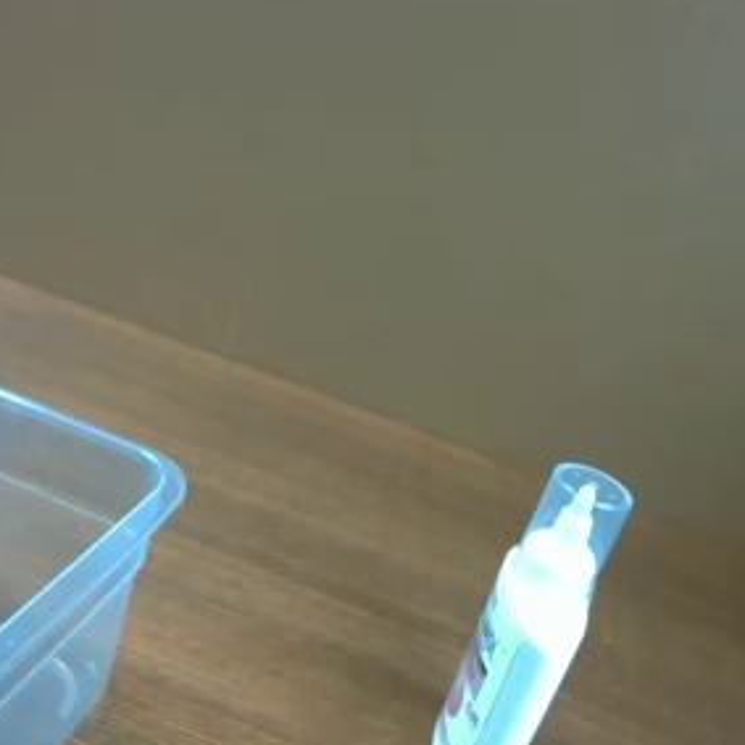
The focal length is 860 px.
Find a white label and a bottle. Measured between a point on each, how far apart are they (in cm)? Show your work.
White label: at (472, 698), depth ≈ 32.3 cm
Bottle: at (525, 646), depth ≈ 29.7 cm
Gap across the image ≈ 3.1 cm
Depth gap = 32.3 − 29.7 = 2.6 cm
Straight-line distance = √(gap across the image² + depth gap²) = √(3.1² + 2.6²) = 4.0 cm
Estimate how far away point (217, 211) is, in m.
0.60
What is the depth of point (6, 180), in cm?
61.8
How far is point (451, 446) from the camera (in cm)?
62.9
